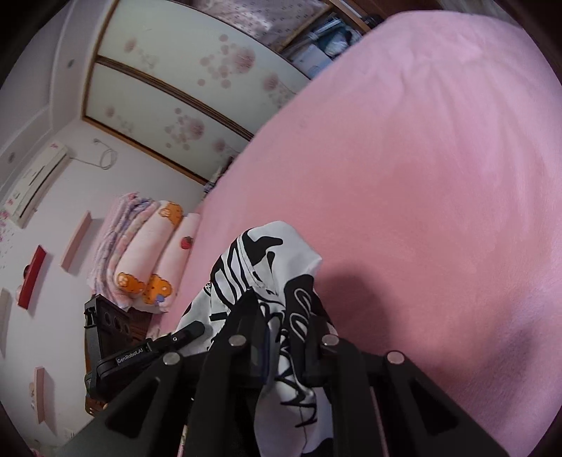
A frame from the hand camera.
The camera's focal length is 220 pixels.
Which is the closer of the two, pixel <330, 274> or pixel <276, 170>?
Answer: Pixel <330, 274>
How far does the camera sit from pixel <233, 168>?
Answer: 1.170 m
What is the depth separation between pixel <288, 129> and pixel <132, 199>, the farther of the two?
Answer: 0.365 m
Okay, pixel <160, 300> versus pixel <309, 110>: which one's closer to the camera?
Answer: Pixel <309, 110>
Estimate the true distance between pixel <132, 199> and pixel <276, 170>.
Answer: 0.964 m
